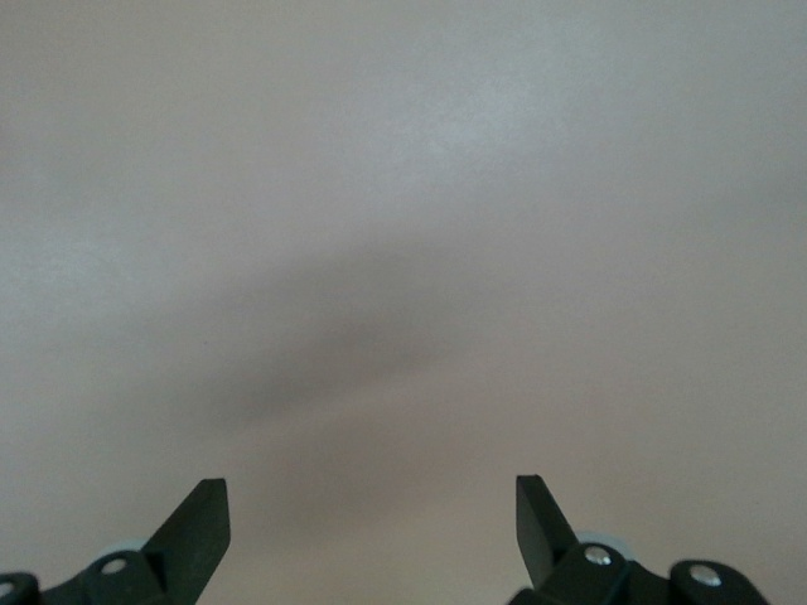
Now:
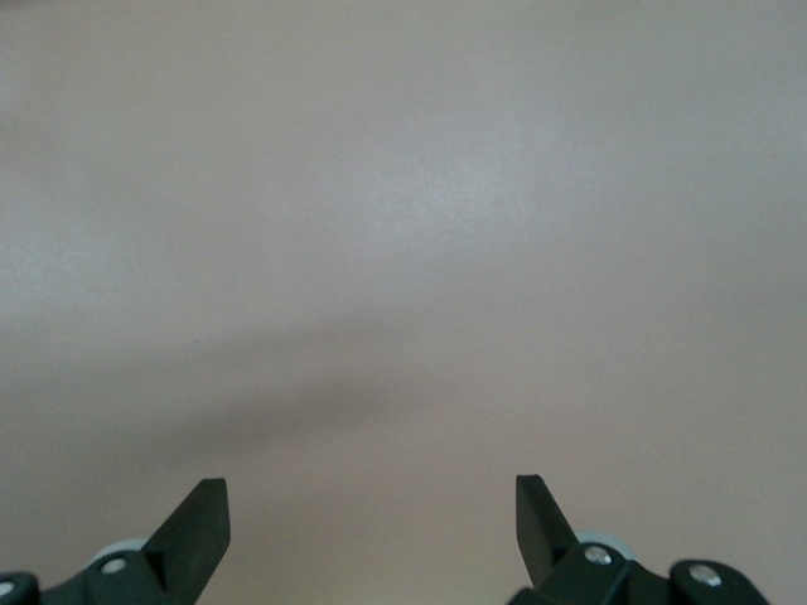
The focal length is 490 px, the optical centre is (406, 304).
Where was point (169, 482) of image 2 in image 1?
hidden
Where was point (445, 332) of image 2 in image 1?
[484, 297]
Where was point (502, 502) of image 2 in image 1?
[571, 476]
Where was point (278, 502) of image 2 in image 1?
[323, 504]
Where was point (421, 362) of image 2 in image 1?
[461, 335]
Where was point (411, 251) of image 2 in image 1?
[432, 208]
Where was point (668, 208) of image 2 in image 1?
[751, 105]
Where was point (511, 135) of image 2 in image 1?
[538, 41]
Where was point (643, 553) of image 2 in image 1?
[738, 513]
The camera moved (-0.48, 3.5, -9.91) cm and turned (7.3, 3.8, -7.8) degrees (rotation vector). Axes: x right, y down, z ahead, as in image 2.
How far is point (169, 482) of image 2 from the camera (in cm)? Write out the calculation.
In image 1: hidden, so can't triangulate
Depth by eye ≈ 64.1 cm
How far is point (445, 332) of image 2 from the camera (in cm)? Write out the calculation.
In image 1: (484, 297)
Lens distortion: small
Without the rotation = (484, 297) rotated by (-7.3, -3.8, 7.8) degrees = (447, 368)
Disparity in y = 368 - 332 = 36 px
Pixels from centre = 368 - 304 = 64 px
Depth = (focal length * move down - pixels from centre * move ahead) / disparity = (490 * 3.5 - 64 * (-9.91)) / 36 = (1715 - (-634.24)) / 36 = 2349.24 / 36 = 65.3 cm
